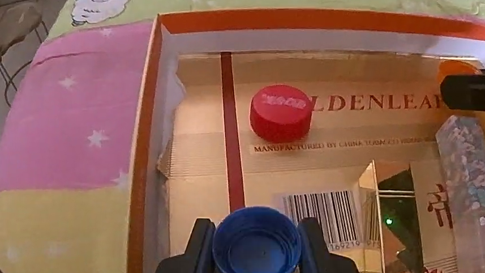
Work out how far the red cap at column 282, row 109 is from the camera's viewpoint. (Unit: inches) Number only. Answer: 6
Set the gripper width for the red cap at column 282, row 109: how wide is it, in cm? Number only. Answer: 3
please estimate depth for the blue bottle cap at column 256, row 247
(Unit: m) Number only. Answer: 0.12
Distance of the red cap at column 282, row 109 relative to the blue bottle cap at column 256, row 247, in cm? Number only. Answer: 7
